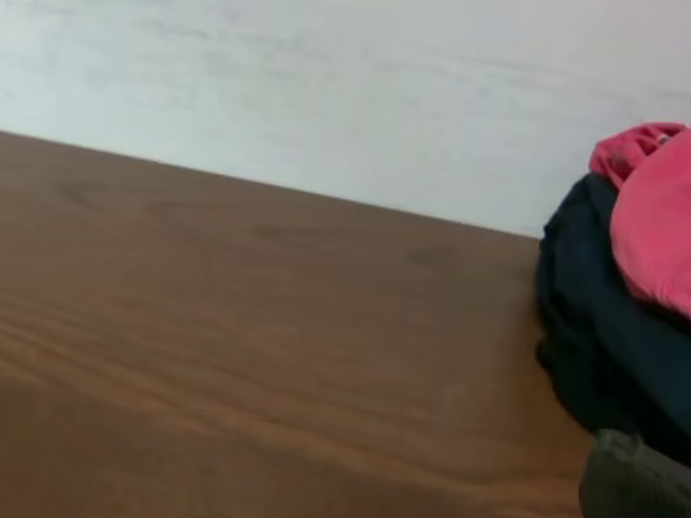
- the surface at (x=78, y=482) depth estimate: 29 cm.
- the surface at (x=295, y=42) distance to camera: 57 cm.
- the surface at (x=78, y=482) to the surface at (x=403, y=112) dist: 43 cm.
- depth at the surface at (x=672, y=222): 37 cm.
